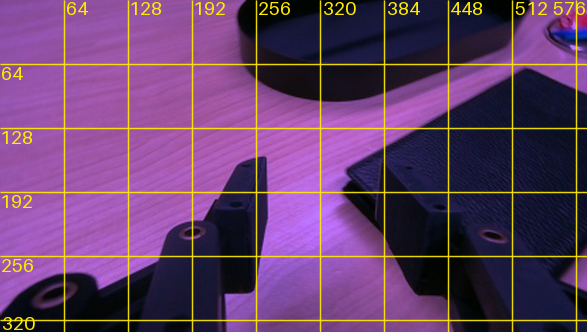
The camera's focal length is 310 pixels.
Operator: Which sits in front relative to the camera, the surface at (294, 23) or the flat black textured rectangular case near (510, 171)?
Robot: the flat black textured rectangular case near (510, 171)
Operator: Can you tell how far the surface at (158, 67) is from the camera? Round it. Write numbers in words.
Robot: twenty-five centimetres
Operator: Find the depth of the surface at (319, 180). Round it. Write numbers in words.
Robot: eighteen centimetres
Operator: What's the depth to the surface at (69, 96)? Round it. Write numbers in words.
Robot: twenty-two centimetres
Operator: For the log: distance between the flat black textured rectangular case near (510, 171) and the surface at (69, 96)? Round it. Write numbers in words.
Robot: twenty-nine centimetres
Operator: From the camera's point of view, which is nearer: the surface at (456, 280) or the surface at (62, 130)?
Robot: the surface at (456, 280)
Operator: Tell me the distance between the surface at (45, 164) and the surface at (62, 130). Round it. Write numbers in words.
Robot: three centimetres
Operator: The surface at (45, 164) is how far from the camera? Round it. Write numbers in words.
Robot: eighteen centimetres
